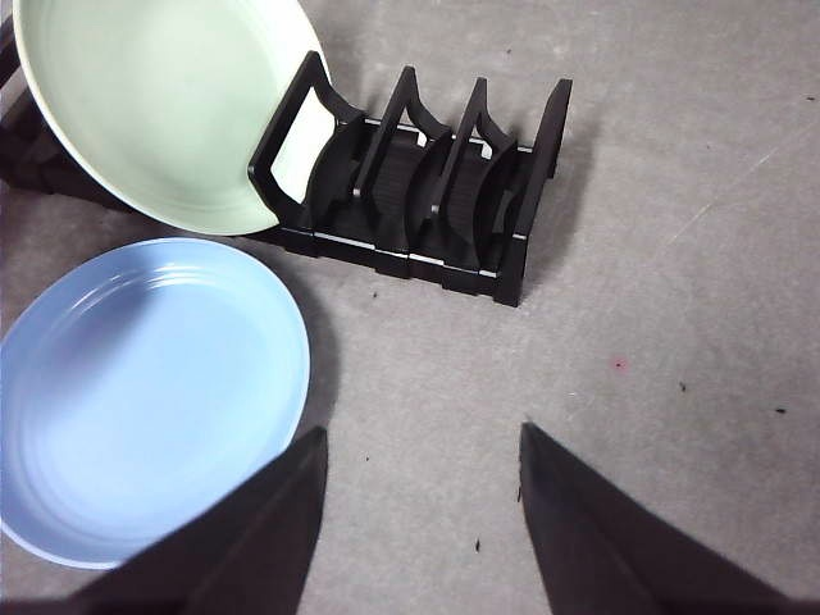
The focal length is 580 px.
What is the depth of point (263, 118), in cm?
40.7
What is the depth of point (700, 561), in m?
0.072
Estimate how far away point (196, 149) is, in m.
0.372
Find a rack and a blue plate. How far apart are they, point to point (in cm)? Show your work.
Rack: pixel (417, 199), depth ≈ 39.1 cm
Blue plate: pixel (155, 368), depth ≈ 36.5 cm
Offset across the image ≈ 19.9 cm
Depth offset = 39.1 − 36.5 = 2.6 cm
Straight-line distance = √(offset across the image² + depth offset²) = √(19.9² + 2.6²) = 20.1 cm
